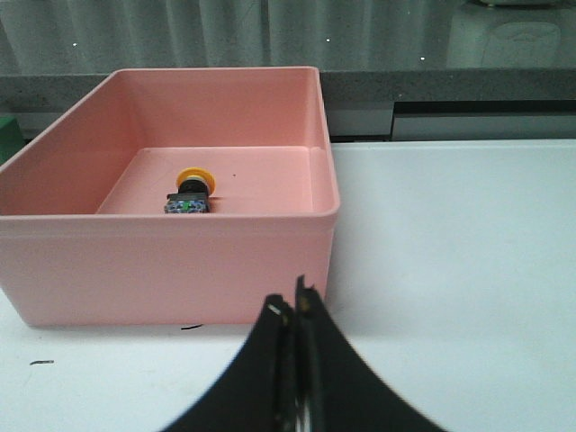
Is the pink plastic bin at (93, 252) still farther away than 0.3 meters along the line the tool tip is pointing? No.
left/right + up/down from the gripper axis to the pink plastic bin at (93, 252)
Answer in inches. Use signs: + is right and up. -4.9, -2.1
